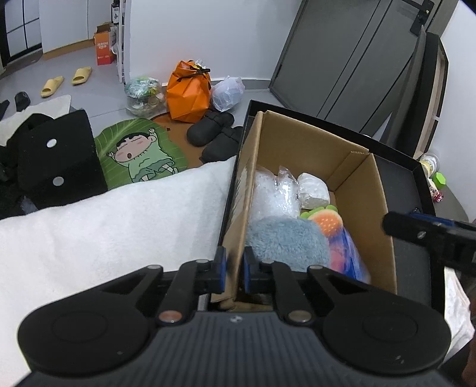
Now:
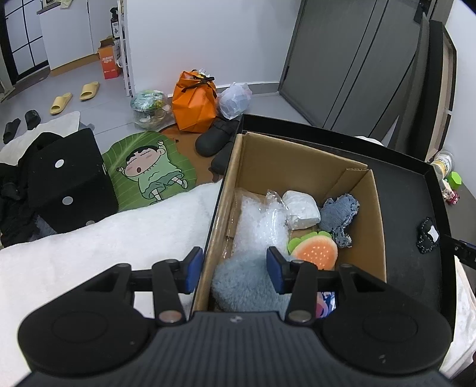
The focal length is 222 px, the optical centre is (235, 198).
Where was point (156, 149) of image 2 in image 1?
[147, 136]
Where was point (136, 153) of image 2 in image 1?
[127, 139]
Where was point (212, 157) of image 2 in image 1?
[204, 147]
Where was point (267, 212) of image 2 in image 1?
[280, 185]
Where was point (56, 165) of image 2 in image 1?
[49, 145]
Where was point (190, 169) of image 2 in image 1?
[181, 157]
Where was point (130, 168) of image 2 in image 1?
[120, 154]
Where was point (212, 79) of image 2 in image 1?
[207, 70]
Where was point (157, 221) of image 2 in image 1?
[169, 193]
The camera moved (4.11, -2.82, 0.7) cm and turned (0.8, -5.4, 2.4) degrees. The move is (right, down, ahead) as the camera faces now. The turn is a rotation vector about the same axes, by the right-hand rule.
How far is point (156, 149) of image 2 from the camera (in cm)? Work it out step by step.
Match in image 1: (147, 136)
Lens distortion: too large to triangulate
Depth ≈ 93.7 cm
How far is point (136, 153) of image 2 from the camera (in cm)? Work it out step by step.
Match in image 1: (127, 139)
Lens distortion: too large to triangulate
Depth ≈ 91.0 cm
